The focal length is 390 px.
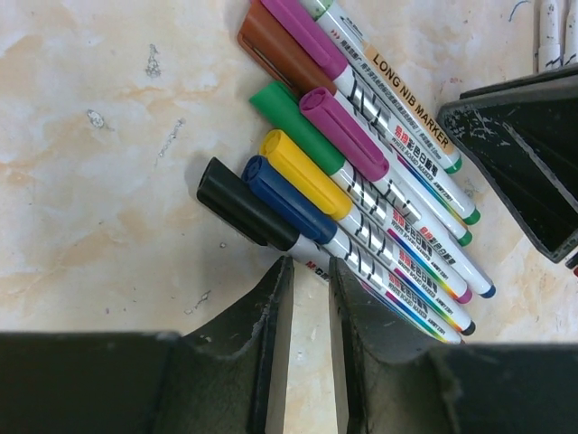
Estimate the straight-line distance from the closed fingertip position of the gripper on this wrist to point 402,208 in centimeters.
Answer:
4.8

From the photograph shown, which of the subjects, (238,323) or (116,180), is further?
(116,180)

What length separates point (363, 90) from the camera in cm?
15.1

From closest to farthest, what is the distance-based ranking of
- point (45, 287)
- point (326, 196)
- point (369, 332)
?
point (369, 332) < point (45, 287) < point (326, 196)

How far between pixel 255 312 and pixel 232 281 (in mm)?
53

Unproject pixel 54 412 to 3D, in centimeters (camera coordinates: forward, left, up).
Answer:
(3.1, 1.8, -1.5)

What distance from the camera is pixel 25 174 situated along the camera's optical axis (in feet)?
0.38

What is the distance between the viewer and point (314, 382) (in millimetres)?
164

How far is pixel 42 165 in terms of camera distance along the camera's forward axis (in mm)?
118

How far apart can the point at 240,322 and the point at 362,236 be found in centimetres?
8.2

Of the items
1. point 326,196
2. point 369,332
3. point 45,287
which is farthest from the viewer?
point 326,196

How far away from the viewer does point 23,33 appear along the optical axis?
0.11 meters

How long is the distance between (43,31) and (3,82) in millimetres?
19

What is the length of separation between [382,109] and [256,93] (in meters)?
0.05

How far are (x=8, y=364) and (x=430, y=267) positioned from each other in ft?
0.54

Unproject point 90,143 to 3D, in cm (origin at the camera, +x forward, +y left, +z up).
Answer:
(12.2, 6.1, 2.3)

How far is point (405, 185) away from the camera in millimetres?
161

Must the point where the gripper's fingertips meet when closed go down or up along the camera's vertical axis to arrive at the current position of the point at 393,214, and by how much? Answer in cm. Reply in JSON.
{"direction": "up", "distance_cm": 2.0}

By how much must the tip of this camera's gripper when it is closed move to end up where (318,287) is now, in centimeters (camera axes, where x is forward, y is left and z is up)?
(1.2, -0.4, -1.0)

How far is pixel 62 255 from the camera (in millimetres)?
122

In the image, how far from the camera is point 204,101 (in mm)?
135

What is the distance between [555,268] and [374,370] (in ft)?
0.72

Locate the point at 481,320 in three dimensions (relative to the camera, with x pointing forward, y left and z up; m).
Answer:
(0.206, -0.105, -0.056)

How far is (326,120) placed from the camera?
0.14m

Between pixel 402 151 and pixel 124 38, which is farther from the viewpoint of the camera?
pixel 402 151

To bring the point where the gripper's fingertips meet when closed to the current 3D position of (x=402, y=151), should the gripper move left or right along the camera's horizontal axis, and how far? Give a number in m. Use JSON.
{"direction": "right", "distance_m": 0.040}

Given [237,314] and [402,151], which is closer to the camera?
[237,314]
